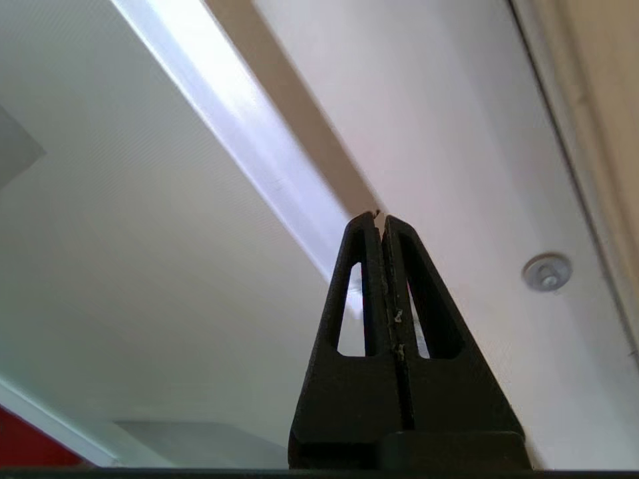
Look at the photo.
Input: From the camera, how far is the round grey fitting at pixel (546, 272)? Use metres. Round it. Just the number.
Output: 0.49
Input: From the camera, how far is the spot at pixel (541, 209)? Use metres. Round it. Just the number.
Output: 0.44
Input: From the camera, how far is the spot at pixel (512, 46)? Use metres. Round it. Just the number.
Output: 0.36
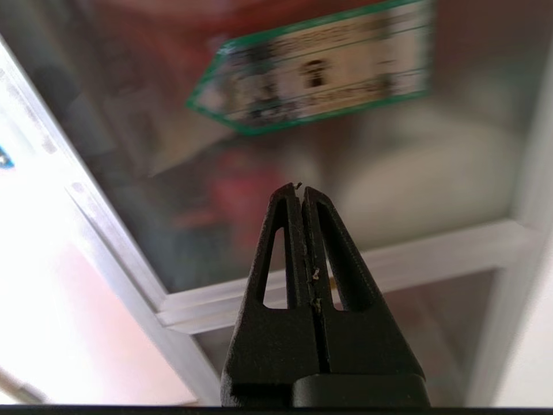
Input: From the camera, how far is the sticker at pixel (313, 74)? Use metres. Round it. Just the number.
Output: 0.41
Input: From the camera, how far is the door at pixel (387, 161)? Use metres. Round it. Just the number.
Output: 0.49
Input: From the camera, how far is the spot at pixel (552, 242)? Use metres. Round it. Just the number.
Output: 0.58
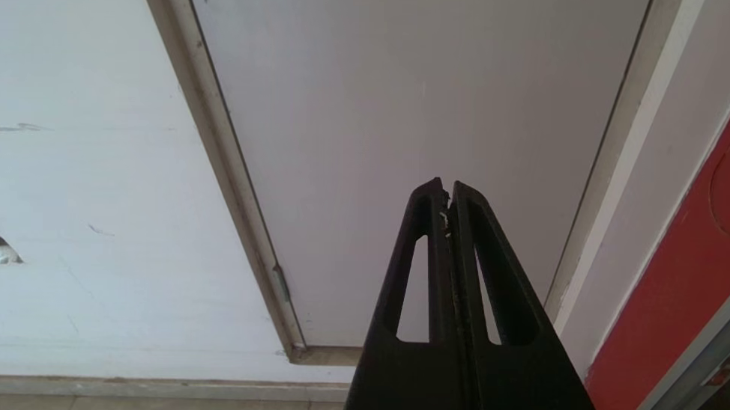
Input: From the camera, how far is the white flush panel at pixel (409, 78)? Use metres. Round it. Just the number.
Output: 0.58
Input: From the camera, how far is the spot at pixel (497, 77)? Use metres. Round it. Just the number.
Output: 0.57
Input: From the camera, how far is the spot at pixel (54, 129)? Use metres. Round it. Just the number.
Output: 0.65
